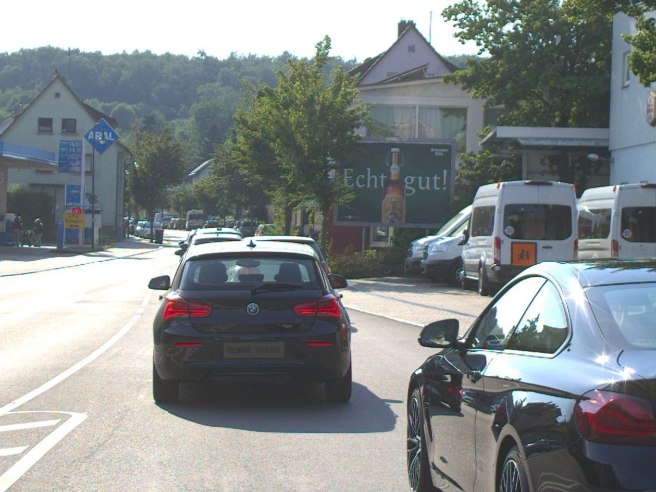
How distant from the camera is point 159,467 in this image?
11656 millimetres

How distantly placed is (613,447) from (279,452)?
664cm

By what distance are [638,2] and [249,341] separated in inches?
292

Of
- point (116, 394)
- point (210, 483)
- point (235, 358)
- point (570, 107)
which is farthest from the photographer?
point (570, 107)

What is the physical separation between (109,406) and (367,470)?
4710 millimetres

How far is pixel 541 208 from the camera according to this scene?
41.4 m

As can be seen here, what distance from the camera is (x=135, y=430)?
13828mm

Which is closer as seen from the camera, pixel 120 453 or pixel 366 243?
pixel 120 453

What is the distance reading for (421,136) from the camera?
56940 mm

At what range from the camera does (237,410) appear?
50.2 ft

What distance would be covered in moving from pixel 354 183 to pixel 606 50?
905 cm

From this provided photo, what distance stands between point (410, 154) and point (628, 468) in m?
51.2

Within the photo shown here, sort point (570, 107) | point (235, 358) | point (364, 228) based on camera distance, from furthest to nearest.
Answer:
point (364, 228) > point (570, 107) > point (235, 358)

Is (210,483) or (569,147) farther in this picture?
(569,147)

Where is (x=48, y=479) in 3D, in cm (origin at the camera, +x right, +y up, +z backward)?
(-172, -143, -1092)

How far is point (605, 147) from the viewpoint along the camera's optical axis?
186 ft

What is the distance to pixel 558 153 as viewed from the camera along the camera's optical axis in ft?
187

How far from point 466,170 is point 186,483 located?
153 ft

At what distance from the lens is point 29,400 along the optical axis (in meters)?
16.0

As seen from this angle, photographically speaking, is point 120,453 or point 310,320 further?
point 310,320

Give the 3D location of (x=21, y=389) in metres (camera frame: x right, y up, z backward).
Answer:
(-2.98, -1.38, -17.27)

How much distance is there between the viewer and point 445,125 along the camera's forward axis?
63.3m

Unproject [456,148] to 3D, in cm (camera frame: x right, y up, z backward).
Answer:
(410, 309, -5694)
